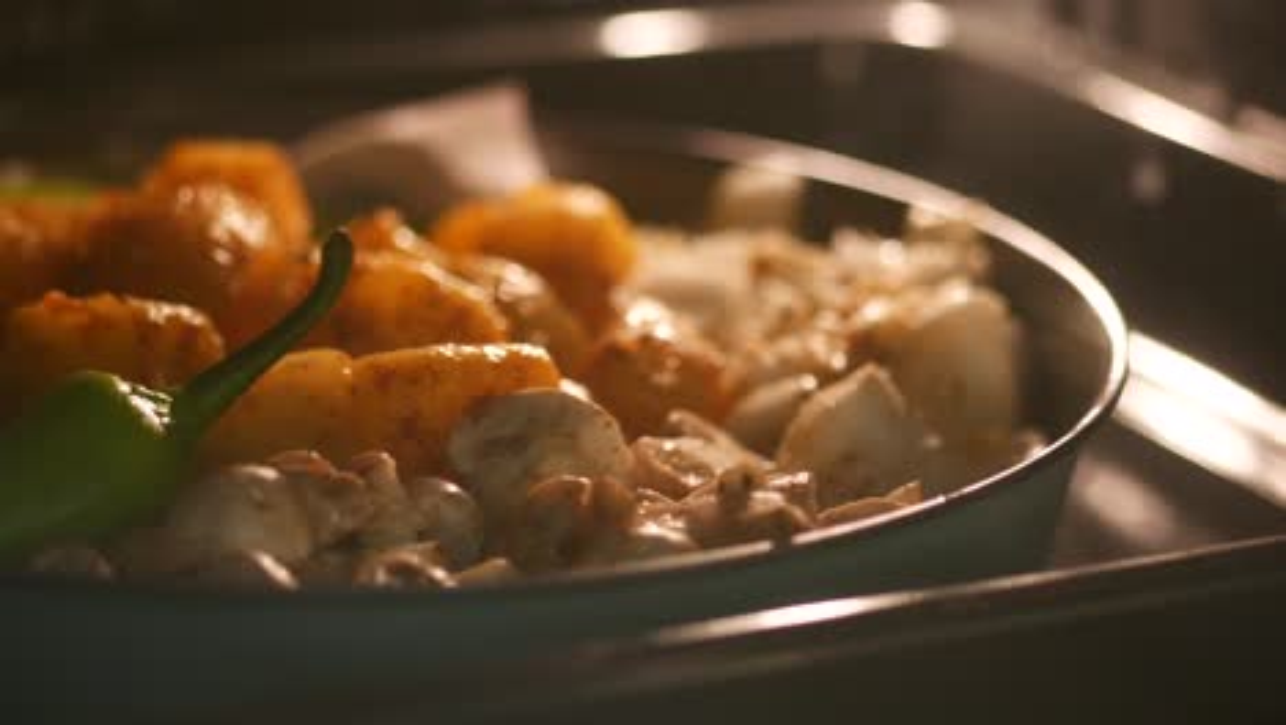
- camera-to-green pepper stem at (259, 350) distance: 51.1 cm
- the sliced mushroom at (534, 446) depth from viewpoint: 50.5 cm
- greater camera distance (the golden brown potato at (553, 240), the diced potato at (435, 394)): the golden brown potato
